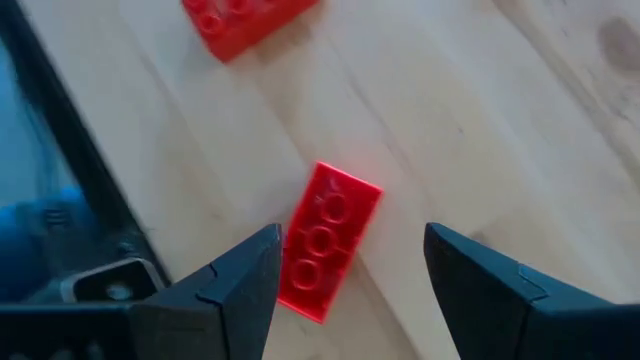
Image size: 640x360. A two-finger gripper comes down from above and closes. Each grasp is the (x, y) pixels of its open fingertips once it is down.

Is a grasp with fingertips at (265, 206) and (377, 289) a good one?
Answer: Yes

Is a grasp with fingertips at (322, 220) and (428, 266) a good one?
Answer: No

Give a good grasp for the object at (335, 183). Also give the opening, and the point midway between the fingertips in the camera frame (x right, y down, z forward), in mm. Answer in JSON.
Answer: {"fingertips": [[276, 214], [376, 261]], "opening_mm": 53, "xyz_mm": [-1, 27, 156]}

